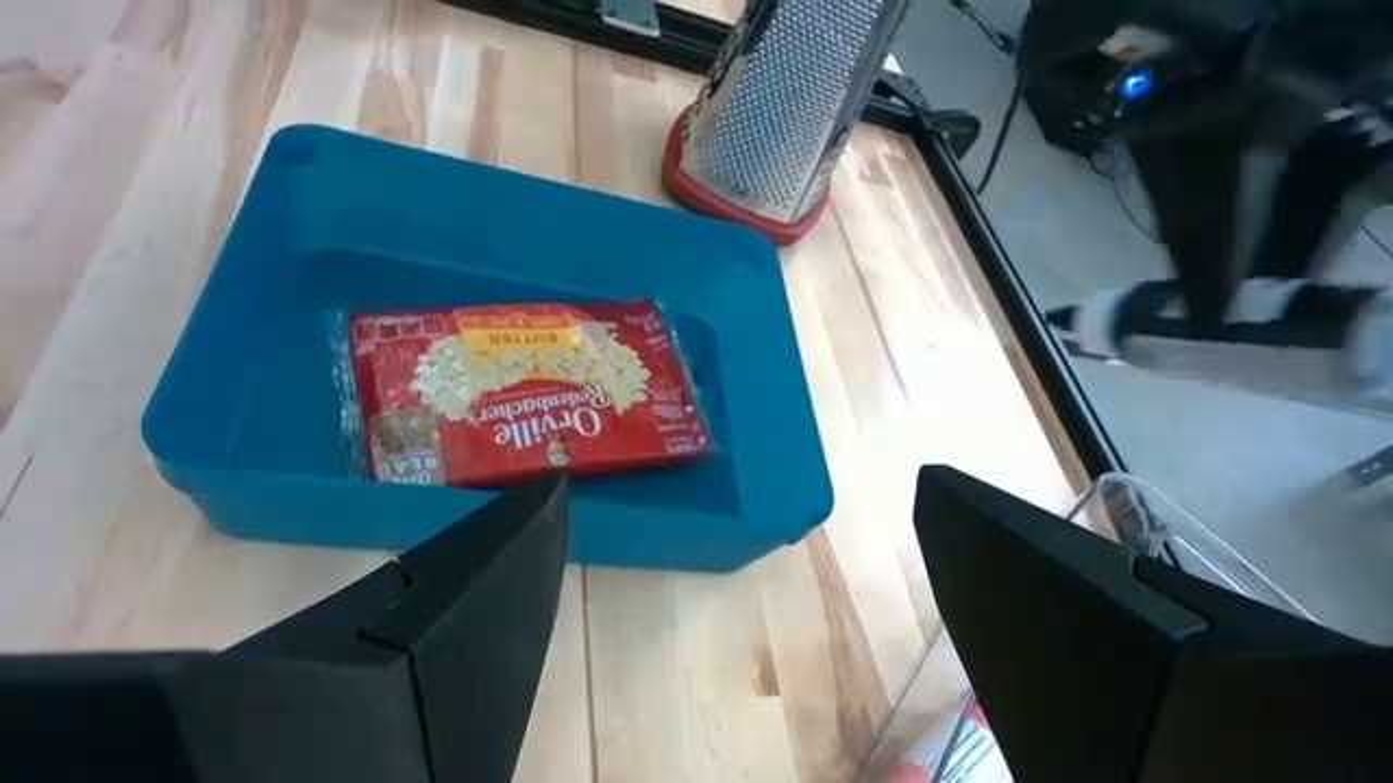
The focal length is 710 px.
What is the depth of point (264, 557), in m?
0.272
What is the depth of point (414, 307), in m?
0.366
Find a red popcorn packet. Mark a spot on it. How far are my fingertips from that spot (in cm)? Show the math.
Where the fingertips would meet: at (763, 507), depth ~ 10.9 cm
Red popcorn packet: at (501, 392), depth ~ 33.3 cm
Ahead = object depth - fingertip depth = 33.3 - 10.9 = 22.4 cm
Right of the fingertips ~ -10.1 cm
Down from the fingertips ~ -1.6 cm
Distance = sqrt(ahead**2 + right**2 + down**2) = sqrt(22.4**2 + (-10.1)**2 + (-1.6)**2) = 24.6 cm
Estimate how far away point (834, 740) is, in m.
0.311
